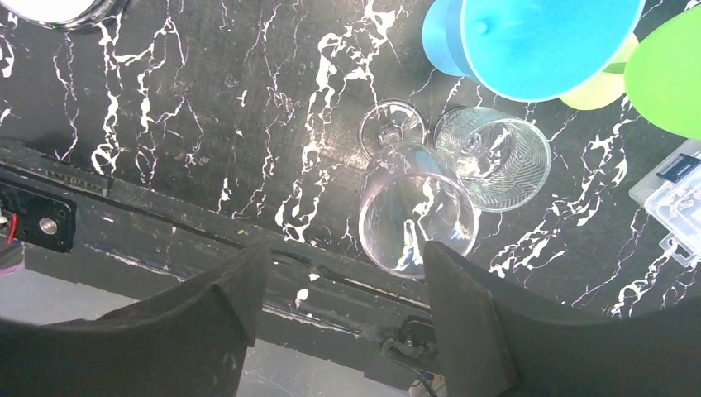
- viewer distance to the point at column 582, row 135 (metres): 0.347
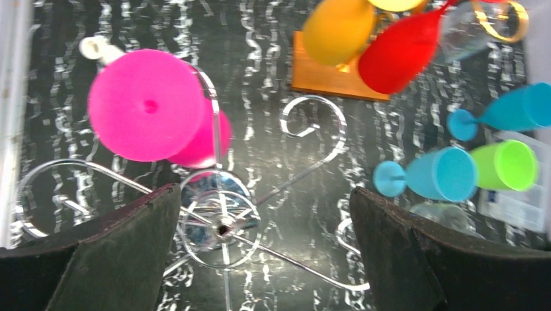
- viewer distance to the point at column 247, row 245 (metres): 0.524
